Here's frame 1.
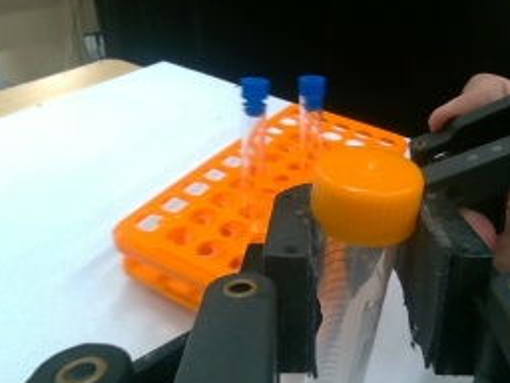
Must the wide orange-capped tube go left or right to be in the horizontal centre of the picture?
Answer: left
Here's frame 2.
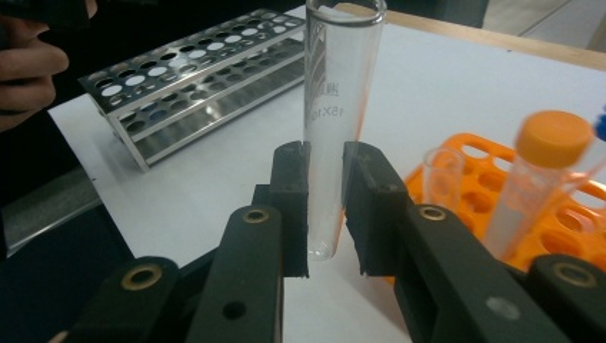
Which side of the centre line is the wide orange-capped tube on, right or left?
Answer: right
